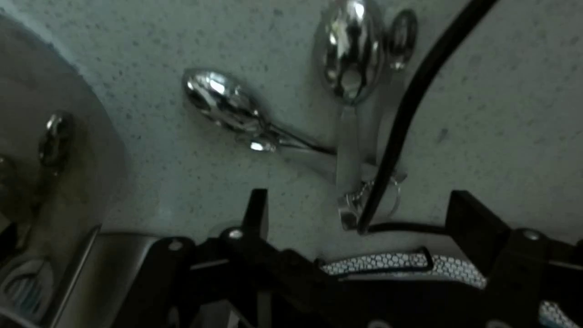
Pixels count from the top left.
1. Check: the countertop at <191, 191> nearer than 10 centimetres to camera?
nope
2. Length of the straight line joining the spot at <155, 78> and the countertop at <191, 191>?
~8.7 centimetres
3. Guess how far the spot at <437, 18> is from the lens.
~14.2 centimetres
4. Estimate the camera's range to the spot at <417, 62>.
~15.8 centimetres
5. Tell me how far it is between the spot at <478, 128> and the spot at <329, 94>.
~9.2 centimetres
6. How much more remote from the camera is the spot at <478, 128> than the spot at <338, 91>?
~3.1 centimetres
